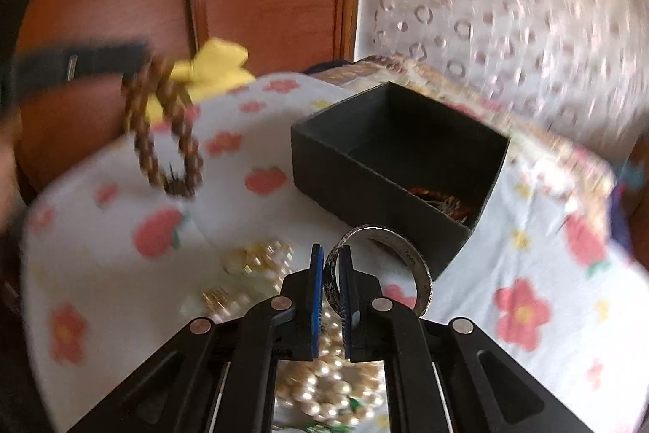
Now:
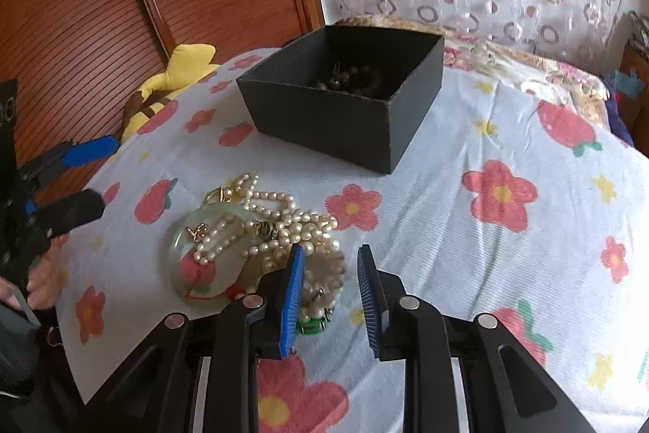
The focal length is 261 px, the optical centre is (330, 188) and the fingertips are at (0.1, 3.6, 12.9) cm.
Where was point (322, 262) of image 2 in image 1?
[357, 373]
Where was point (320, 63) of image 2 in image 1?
[373, 124]
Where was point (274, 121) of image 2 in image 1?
[322, 188]
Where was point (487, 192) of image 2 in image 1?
[513, 311]
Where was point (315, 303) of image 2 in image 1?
[347, 413]
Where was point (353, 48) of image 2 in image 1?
[413, 120]
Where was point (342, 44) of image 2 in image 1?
[403, 113]
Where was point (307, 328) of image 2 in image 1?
[336, 430]
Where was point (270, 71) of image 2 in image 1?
[324, 124]
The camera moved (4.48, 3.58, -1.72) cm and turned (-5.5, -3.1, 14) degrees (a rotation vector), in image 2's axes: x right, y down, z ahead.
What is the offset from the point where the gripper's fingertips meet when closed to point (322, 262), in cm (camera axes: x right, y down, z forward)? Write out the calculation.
Same point in image 1: (357, 373)
Lens distortion: too large to triangulate
Depth by eye ≈ 12.4 cm
Right of the camera = (x - centre x) · depth / focal length = (322 - 330) · 12.4 / 261 = -0.4 cm
Down from the camera = (y - centre y) · depth / focal length = (262 - 188) · 12.4 / 261 = 3.5 cm
Offset = (right, down, depth) - fingertips = (-0.4, 3.5, 12.4) - (0.1, 3.6, 12.9) = (-0.5, -0.1, -0.5) cm
Between the fingers? yes
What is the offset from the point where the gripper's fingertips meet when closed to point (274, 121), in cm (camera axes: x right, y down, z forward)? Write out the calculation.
Same point in image 1: (322, 188)
Lens distortion: small
Without the rotation = (322, 188) rotated by (5.5, 3.1, -14) degrees = (333, 163)
Parallax in x = 333 - 274 = 59 px
Pixels from centre = 333 - 330 = 3 px
Depth = (focal length · move right - pixels from centre · move ahead) / parallax = (261 · 4.48 - 3 · (-1.72)) / 59 = (1169.28 - (-5.16)) / 59 = 1174.44 / 59 = 19.9 cm
Right of the camera ≈ -4.5 cm
Down from the camera ≈ -5.4 cm
Offset = (right, down, depth) - fingertips = (-4.5, -5.4, 19.9) - (0.1, 3.6, 12.9) = (-4.6, -9.0, 7.0) cm
Between the fingers? no
